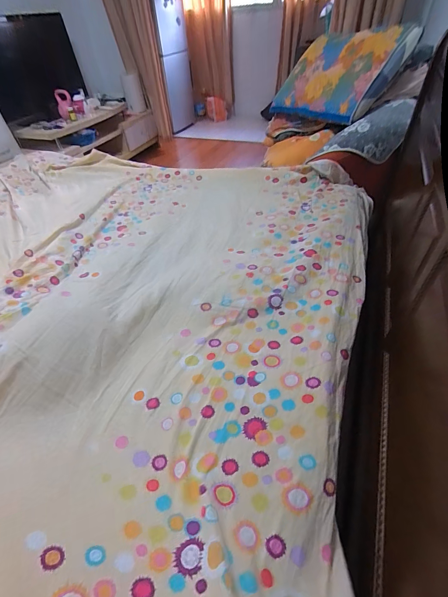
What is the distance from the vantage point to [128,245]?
971 mm

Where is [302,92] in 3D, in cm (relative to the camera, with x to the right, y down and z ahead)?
(41.8, -109.2, 151.4)

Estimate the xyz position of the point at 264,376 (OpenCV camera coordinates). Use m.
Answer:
(0.091, 0.176, 0.646)

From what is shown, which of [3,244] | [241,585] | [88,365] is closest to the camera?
[241,585]

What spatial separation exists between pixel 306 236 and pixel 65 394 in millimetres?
860

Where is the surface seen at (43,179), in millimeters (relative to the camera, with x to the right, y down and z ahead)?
(-1007, -666, 1596)

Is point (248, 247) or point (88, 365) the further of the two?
point (248, 247)

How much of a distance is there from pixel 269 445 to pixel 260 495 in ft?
0.277

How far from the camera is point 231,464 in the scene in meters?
0.526

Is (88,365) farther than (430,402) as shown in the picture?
Yes

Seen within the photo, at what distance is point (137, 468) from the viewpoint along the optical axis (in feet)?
1.741

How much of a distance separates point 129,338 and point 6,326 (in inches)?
11.89

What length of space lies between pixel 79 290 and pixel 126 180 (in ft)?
3.180

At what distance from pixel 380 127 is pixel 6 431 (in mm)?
1552

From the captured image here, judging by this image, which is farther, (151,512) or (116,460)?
(116,460)

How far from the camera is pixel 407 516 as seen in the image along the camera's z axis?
496 millimetres

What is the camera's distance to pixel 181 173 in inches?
60.03

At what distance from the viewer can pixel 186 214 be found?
122.7 centimetres

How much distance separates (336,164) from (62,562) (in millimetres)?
1488

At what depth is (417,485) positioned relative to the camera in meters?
0.517

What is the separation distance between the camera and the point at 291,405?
588 mm

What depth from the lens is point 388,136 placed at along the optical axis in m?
1.166

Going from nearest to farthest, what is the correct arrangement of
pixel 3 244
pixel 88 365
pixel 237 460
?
pixel 237 460 → pixel 88 365 → pixel 3 244
